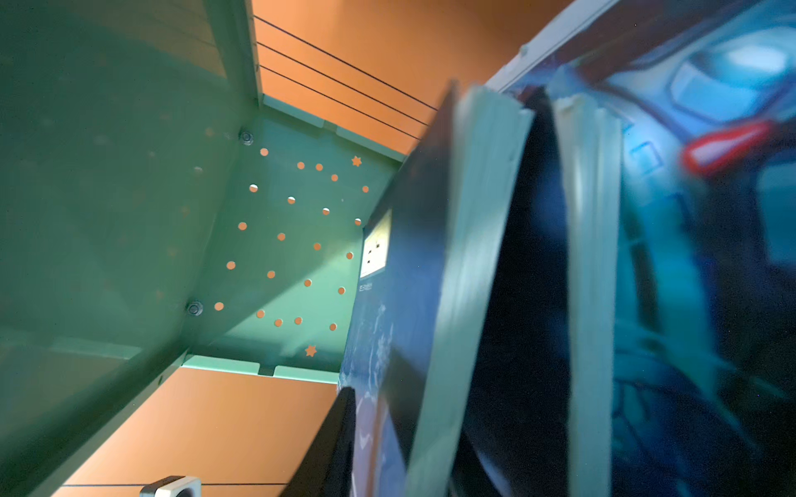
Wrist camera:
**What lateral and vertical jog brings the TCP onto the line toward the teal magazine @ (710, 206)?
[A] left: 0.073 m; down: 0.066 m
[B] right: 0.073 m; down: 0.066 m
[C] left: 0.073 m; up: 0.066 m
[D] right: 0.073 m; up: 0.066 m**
[D] right: 0.073 m; up: 0.066 m

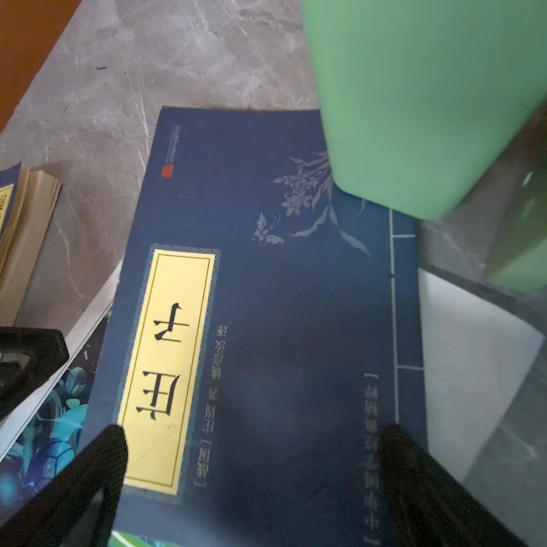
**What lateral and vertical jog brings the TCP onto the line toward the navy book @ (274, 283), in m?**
Right: 0.012 m; up: 0.018 m.

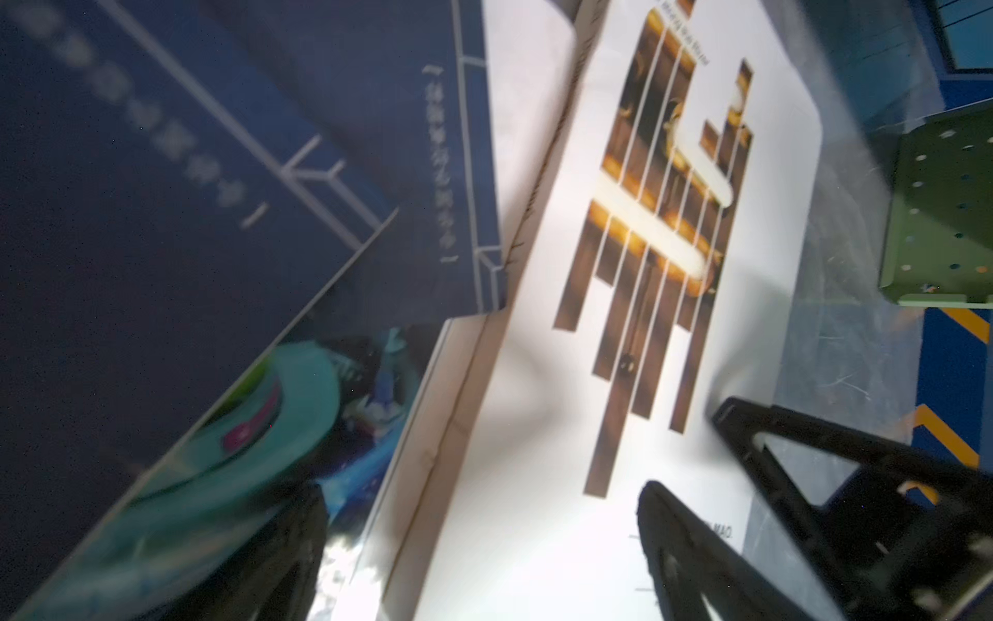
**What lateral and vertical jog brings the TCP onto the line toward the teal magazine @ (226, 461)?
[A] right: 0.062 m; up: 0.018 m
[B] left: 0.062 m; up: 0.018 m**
[B] left: 0.062 m; up: 0.018 m

